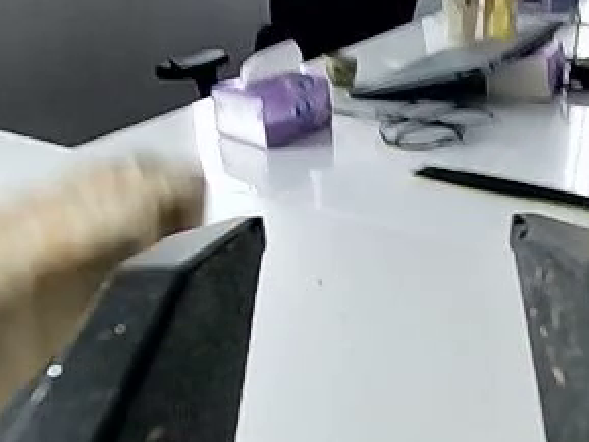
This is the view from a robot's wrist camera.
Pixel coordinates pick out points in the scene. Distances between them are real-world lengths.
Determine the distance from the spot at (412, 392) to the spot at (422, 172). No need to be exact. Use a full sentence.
The segment joining the spot at (412, 392) and the spot at (422, 172) has a length of 33 cm.

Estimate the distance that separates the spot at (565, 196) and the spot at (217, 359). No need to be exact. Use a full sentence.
Measured point to point, the spot at (565, 196) and the spot at (217, 359) are 54 cm apart.

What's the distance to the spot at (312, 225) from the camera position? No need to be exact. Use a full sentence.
Measured from the camera, the spot at (312, 225) is 56 cm away.

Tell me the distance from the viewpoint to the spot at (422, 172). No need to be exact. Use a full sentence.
The spot at (422, 172) has a depth from the camera of 64 cm.

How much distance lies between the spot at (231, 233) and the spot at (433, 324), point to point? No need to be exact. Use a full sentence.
A string stretched from the spot at (231, 233) to the spot at (433, 324) would measure 34 cm.

